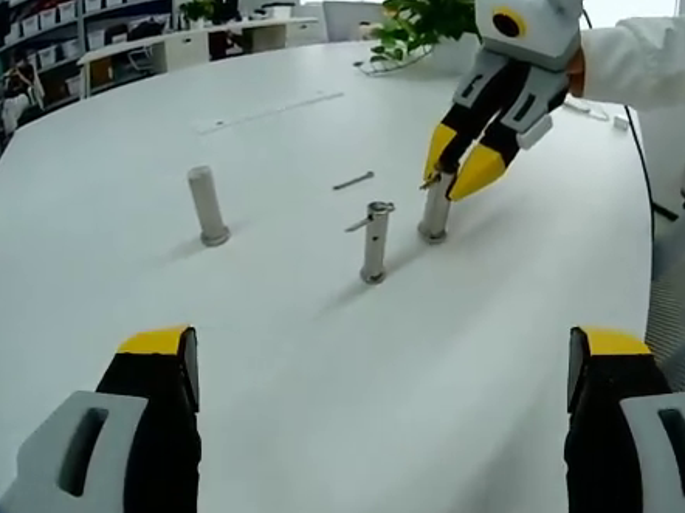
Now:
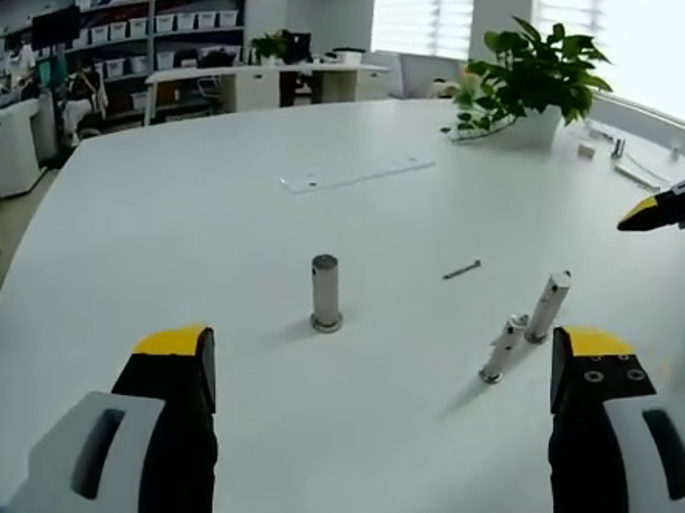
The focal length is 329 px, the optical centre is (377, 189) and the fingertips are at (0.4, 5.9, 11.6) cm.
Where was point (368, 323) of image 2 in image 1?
[254, 235]
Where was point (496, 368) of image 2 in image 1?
[375, 265]
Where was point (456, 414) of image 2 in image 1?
[333, 314]
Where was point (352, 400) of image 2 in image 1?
[230, 305]
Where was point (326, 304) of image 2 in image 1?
[209, 218]
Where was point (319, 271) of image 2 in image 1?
[194, 185]
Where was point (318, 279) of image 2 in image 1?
[196, 194]
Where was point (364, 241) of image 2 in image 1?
[263, 167]
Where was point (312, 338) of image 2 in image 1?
[199, 253]
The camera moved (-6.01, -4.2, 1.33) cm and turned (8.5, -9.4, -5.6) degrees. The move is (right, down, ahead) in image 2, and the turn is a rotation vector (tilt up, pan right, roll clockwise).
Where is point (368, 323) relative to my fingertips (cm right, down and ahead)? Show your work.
Same point in image 1: (254, 235)
Lens distortion: too large to triangulate
Depth ~ 26.1 cm
Right of the camera ~ -0.8 cm
Down from the camera ~ 11.3 cm
Offset = (right, down, depth) - fingertips = (-0.8, 11.3, 26.1) - (0.4, 5.9, 11.6) = (-1.2, 5.4, 14.5) cm
Would the fingertips close on that exact spot? no
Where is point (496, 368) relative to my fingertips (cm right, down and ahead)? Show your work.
Same point in image 1: (375, 265)
Lens distortion: too large to triangulate
Depth ~ 20.0 cm
Right of the camera ~ 8.6 cm
Down from the camera ~ 12.9 cm
Offset = (right, down, depth) - fingertips = (8.6, 12.9, 20.0) - (0.4, 5.9, 11.6) = (8.2, 7.0, 8.4) cm
Would the fingertips close on that exact spot? no
